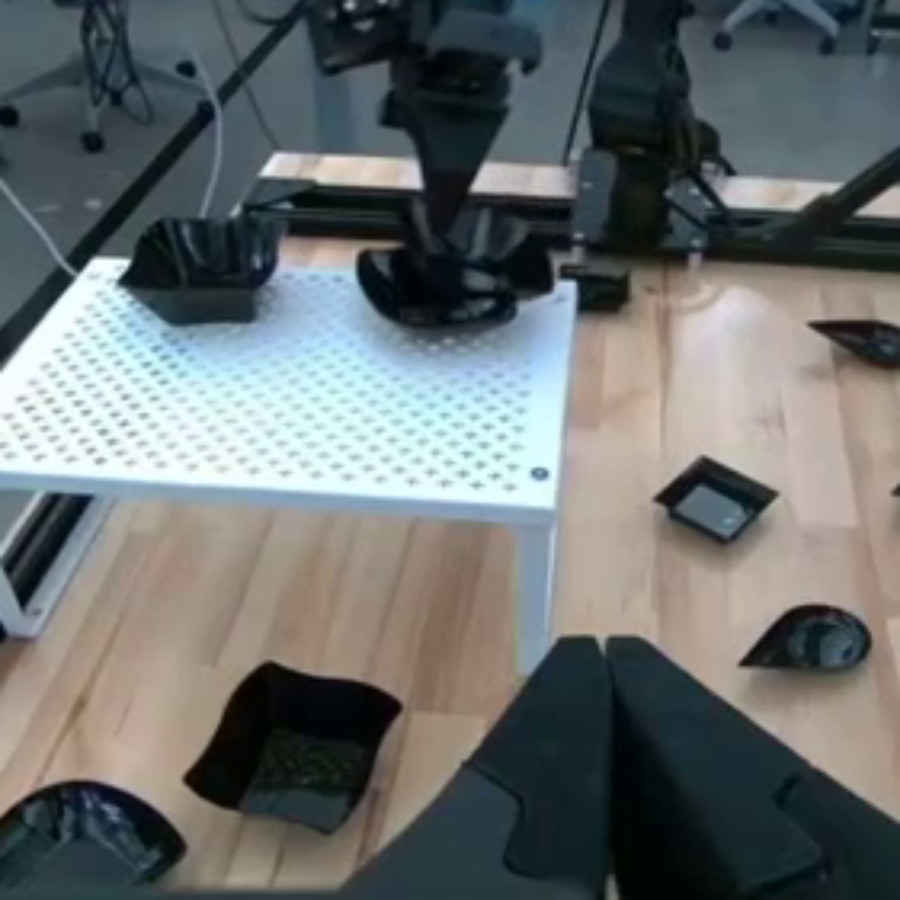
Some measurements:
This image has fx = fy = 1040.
measured depth of the small black plate located at 715,501:
700 mm.
estimated width of the glossy black polygonal mini plate located at 289,757:
82 mm.
camera depth of the glossy black polygonal mini plate located at 289,757:
531 mm.
